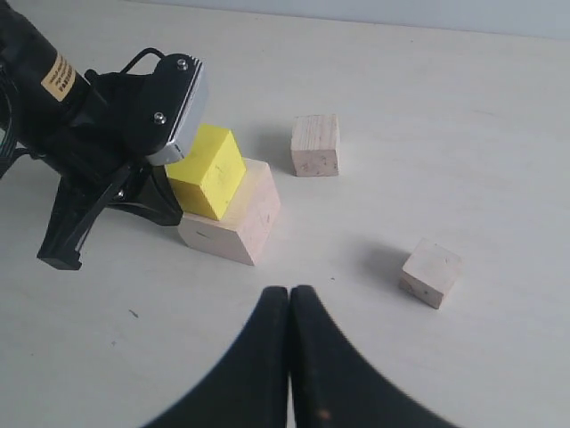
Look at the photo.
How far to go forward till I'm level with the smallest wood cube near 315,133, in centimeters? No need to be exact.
37 cm.

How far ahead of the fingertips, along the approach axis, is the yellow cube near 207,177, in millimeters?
Estimated 241 mm.

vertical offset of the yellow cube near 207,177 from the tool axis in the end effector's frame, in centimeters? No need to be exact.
Go 4 cm down.

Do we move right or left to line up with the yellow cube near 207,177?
The yellow cube near 207,177? left.

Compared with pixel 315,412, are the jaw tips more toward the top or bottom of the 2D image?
The jaw tips are closer to the top edge than pixel 315,412.

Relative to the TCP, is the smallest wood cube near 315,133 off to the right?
yes

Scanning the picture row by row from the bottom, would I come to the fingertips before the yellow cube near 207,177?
Yes.

